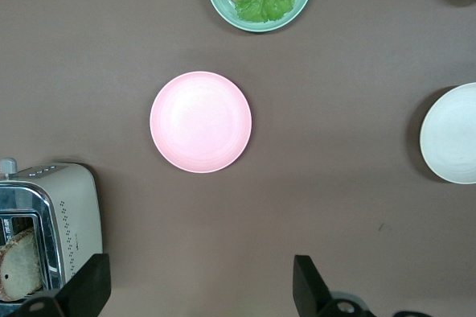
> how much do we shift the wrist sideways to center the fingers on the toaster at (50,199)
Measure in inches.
Left 10.2 in
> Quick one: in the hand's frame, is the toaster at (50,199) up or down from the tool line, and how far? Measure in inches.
Down 1.3 in
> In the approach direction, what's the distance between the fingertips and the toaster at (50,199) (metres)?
0.320 m
